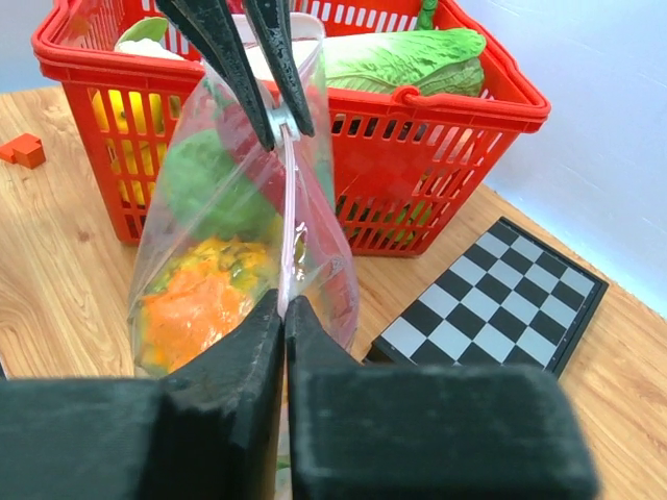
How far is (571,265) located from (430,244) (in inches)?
7.17

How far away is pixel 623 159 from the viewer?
2.046ft

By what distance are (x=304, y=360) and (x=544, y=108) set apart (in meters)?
0.41

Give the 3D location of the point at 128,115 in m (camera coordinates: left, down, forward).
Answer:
(0.171, -0.113, 0.361)

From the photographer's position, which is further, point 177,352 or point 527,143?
point 527,143

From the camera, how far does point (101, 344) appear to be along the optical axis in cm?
41.6

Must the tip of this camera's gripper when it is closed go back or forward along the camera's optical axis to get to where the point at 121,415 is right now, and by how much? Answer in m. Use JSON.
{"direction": "back", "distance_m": 0.116}

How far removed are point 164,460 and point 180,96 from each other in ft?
1.18

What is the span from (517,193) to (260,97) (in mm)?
685

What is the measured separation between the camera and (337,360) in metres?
0.09

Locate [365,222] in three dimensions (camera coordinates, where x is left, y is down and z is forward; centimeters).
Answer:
(-3.6, -3.2, 51.9)

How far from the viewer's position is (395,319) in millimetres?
477

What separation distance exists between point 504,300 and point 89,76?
0.47 m

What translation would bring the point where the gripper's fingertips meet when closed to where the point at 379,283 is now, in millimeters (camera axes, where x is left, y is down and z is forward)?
(-72, 24, 406)

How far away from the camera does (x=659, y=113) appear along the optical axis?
57.9 centimetres

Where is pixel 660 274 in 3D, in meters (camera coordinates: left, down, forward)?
(-0.449, 0.034, 0.641)

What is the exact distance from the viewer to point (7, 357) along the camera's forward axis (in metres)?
0.39

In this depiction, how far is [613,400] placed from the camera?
0.52 metres

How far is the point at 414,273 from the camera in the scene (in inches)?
22.81

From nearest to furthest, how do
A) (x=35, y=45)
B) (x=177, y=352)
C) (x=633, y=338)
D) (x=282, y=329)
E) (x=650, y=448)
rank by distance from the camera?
(x=282, y=329) < (x=177, y=352) < (x=35, y=45) < (x=650, y=448) < (x=633, y=338)

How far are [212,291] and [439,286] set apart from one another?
368 mm

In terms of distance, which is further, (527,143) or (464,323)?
(527,143)

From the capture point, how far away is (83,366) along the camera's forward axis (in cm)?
39.7

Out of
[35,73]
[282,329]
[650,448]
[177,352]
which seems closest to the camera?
[282,329]

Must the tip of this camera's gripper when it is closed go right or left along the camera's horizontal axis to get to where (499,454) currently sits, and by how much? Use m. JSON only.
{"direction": "right", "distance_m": 0.027}

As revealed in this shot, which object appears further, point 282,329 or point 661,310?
point 661,310

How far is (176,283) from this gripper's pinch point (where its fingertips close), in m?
0.08
